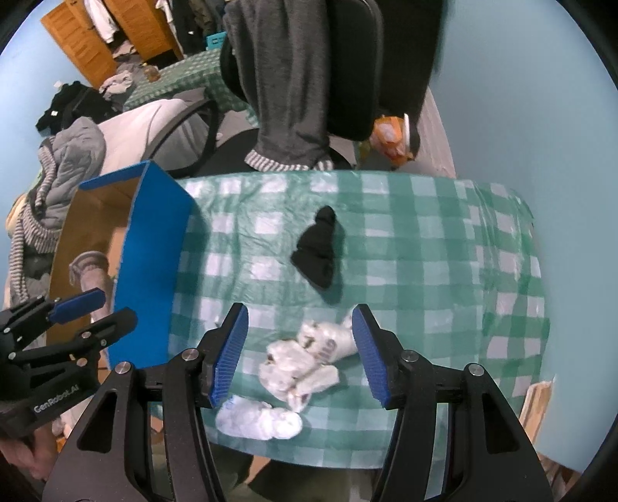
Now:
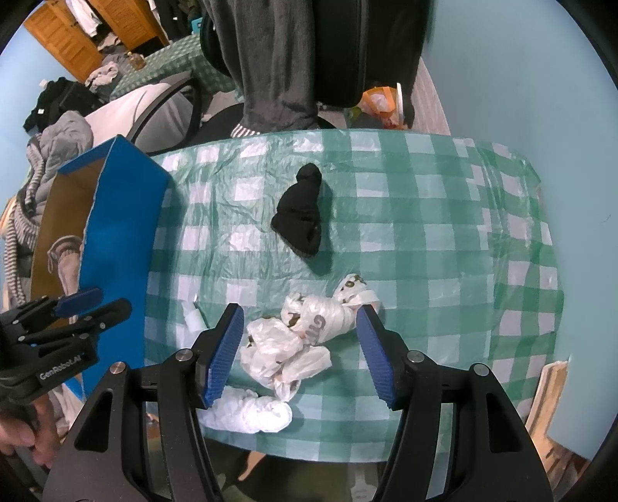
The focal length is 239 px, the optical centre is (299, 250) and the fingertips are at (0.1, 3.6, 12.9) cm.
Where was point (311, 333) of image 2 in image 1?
[323, 354]
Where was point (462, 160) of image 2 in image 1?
[461, 202]
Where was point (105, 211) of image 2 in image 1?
[137, 234]
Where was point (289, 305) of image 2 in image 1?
[305, 330]
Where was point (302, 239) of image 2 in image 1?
[318, 274]
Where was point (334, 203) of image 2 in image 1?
[345, 241]
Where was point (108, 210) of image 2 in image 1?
[140, 234]
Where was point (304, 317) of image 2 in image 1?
[318, 341]
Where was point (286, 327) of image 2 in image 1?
[302, 348]
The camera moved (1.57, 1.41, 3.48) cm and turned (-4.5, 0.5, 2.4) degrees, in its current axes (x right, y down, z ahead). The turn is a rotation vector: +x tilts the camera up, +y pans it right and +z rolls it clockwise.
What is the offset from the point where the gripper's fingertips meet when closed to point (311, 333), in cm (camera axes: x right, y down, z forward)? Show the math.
Match in image 1: (323, 354)
Lens distortion: too large to triangulate
Depth: about 18.5 cm
Right of the camera: about 1.0 cm
Down from the camera: about 6.7 cm
From the fingertips = (right, down, depth) - fingertips = (1.0, 6.7, 18.5) - (0.1, 3.6, 12.9) = (0.9, 3.1, 5.6) cm
Between the fingers? no
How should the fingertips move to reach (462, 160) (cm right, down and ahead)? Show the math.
Match in image 1: (461, 202)
Lens distortion: too large to triangulate
Depth: about 22.9 cm
Right of the camera: about 20.3 cm
Down from the camera: about -11.1 cm
From the fingertips = (right, down, depth) - fingertips = (20.3, -11.1, 22.9) - (0.1, 3.6, 12.9) = (20.2, -14.7, 10.0) cm
Between the fingers? no
